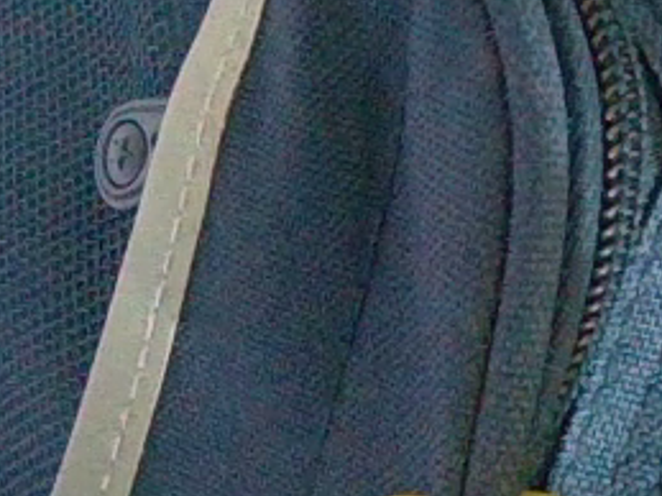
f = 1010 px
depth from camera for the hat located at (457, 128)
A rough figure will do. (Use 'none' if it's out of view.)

none

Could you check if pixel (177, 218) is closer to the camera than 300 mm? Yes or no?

Yes

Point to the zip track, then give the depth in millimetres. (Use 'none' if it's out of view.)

(614, 180), 91 mm

